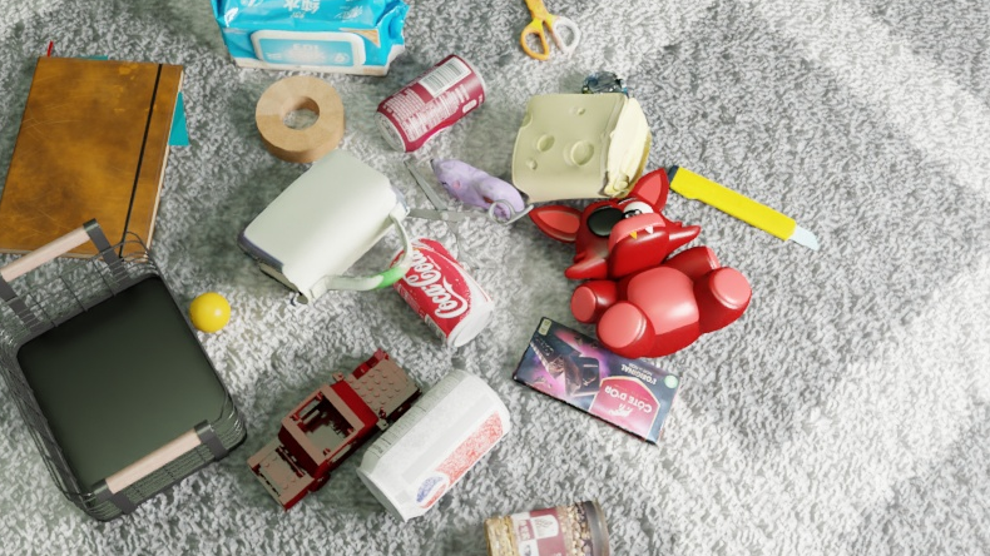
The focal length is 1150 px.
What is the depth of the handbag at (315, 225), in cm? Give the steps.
Edges: (277, 280), (386, 177)
Physical size ~ 14.8 cm
Size in the image = sqrt((386 - 277)**2 + (280 - 177)**2) = 150 px
Depth = focal length * physical size / size in the image = 1150 * 14.8 / 150 = 113.5 cm
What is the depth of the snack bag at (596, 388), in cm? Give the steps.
Edges: (528, 344), (669, 410)
Physical size ~ 15.3 cm
Size in the image = sqrt((669 - 528)**2 + (410 - 344)**2) = 156 px
Depth = focal length * physical size / size in the image = 1150 * 15.3 / 156 = 112.8 cm
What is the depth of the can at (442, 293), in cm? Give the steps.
Edges: (411, 254), (483, 328)
Physical size ~ 10.2 cm
Size in the image = sqrt((483 - 411)**2 + (328 - 254)**2) = 103 px
Depth = focal length * physical size / size in the image = 1150 * 10.2 / 103 = 113.9 cm
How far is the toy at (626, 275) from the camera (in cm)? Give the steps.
Edges: (607, 199), (674, 352)
Physical size ~ 16.5 cm
Size in the image = sqrt((674 - 607)**2 + (352 - 199)**2) = 167 px
Depth = focal length * physical size / size in the image = 1150 * 16.5 / 167 = 113.6 cm
